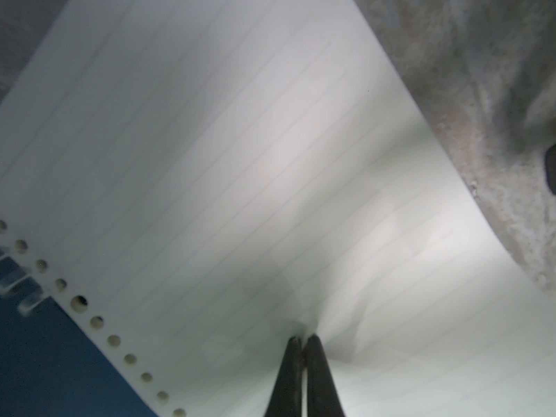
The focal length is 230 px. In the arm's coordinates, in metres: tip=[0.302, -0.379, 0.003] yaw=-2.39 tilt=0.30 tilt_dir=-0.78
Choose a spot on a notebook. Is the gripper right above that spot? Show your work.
Notebook: at (219, 188)
Going straight down, the gripper lands at: (304, 344)
Offset right in the image ≈ -0.030 m
Offset up in the image ≈ 0.060 m
Image right, in the arm's axes = (cos(yaw), sin(yaw)) = (cos(-2.39), sin(-2.39)) = (-0.731, -0.683)
Image up, in the arm's axes = (-sin(yaw), cos(yaw)) = (0.683, -0.731)
Move = offset right * image right + offset up * image up = -0.030 * (-0.731, -0.683) + 0.060 * (0.683, -0.731) = (0.063, -0.023) m
New position = tip + move = (0.302, -0.379) + (0.063, -0.023) = (0.365, -0.402) m
Length of the move = sqrt(0.063^2 + (-0.023)^2) = 0.067 m
Lined up (within 0.02 m)? 0.067 >= 0.02, so no
